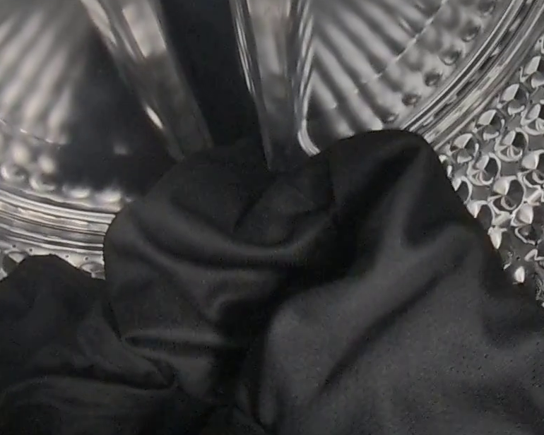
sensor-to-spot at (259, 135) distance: 24 centimetres.
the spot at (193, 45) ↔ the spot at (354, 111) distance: 11 centimetres.
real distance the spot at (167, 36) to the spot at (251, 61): 5 centimetres.
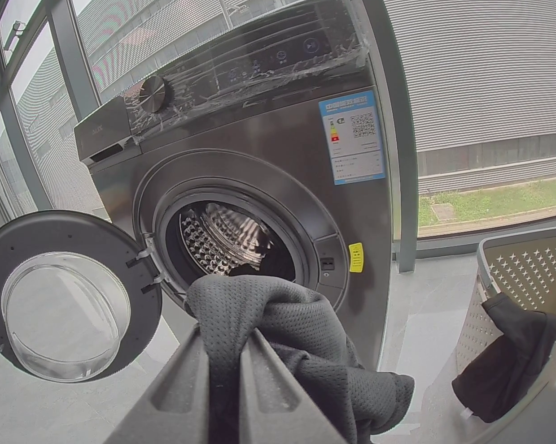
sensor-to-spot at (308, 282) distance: 41 centimetres.
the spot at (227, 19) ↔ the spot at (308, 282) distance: 100 centimetres.
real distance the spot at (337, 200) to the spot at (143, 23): 126 centimetres.
